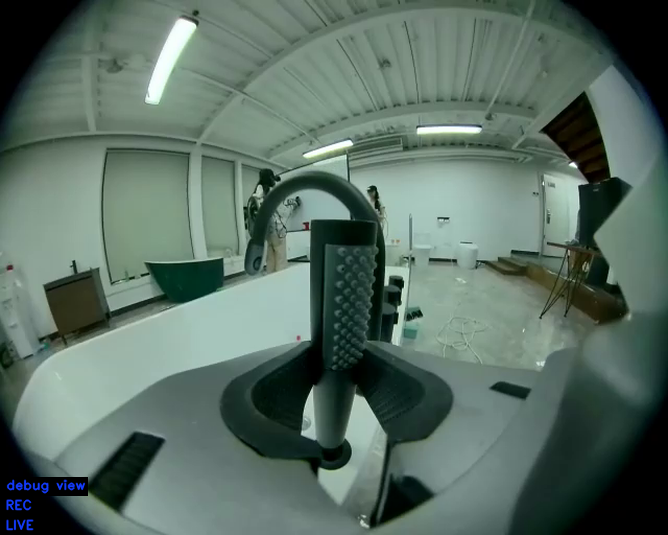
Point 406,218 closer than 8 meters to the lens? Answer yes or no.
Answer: Yes
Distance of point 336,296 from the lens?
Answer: Its depth is about 0.08 meters.
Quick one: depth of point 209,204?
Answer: It's roughly 2.97 meters from the lens.
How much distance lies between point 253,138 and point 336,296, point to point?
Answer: Just about 4.80 meters.
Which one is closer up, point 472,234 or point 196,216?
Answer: point 196,216
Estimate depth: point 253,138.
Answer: 3.08 meters, roughly.
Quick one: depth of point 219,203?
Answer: Point 219,203 sits about 3.20 meters away.
